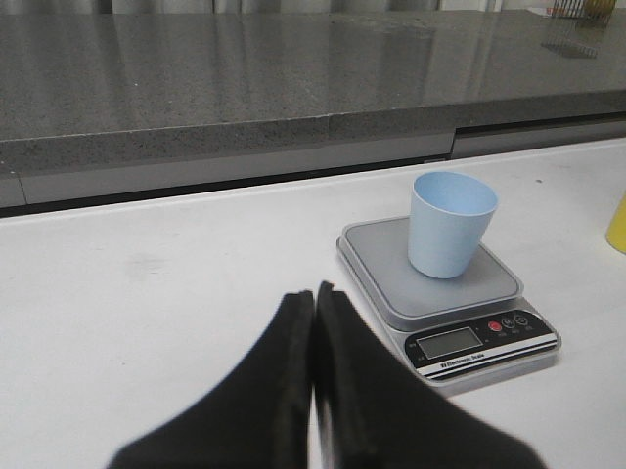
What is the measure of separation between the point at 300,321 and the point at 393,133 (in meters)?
0.603

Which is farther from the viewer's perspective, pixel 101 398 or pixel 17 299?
pixel 17 299

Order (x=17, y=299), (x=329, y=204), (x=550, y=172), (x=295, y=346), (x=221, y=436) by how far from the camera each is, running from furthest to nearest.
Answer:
(x=550, y=172), (x=329, y=204), (x=17, y=299), (x=295, y=346), (x=221, y=436)

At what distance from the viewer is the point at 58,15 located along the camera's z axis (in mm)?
1000

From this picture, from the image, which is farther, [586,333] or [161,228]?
[161,228]

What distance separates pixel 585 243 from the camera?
0.591 metres

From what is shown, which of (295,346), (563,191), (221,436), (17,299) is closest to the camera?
(221,436)

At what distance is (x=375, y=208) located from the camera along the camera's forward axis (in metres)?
0.625

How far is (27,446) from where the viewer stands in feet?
1.118

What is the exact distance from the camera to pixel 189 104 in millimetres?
629

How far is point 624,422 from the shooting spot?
386 mm

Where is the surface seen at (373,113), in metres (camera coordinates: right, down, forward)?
(0.080, -0.134, 0.651)

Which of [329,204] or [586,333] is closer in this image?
[586,333]

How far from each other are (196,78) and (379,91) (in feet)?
0.895

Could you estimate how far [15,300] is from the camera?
0.457 m

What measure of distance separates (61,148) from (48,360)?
0.244 m

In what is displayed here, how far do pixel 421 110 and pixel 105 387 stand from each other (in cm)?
51.7

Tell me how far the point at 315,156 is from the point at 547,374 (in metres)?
0.389

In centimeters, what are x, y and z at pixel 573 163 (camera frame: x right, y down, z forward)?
(41.6, -7.9, 77.4)

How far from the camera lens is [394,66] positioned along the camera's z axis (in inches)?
32.73

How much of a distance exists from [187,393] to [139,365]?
2.01 inches

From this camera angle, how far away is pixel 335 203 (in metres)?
0.631

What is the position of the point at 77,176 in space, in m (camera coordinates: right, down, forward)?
(-0.279, -0.043, 0.571)
